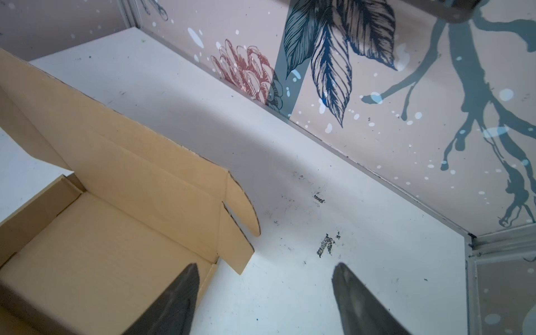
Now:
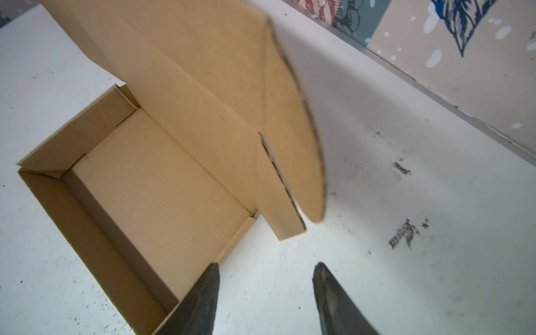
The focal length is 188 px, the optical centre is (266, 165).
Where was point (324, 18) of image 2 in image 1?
[259, 99]
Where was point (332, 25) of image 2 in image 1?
[266, 104]
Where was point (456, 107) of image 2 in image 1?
[347, 157]
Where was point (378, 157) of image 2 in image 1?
[303, 192]
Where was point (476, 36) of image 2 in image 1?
[345, 117]
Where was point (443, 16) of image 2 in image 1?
[327, 105]
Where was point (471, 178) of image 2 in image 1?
[360, 201]
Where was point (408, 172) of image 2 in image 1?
[323, 201]
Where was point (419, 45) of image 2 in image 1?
[319, 120]
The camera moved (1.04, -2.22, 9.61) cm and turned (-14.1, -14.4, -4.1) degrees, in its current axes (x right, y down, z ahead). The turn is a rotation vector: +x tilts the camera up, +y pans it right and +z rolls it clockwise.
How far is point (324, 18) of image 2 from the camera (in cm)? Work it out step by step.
Match in image 1: (259, 99)
Lens distortion: small, but non-square pixels can throw off triangulation
Estimated depth ≈ 41.2 cm
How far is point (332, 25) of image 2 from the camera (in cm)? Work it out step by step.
Match in image 1: (266, 104)
Lens distortion: small, but non-square pixels can throw off triangulation
Estimated depth ≈ 41.0 cm
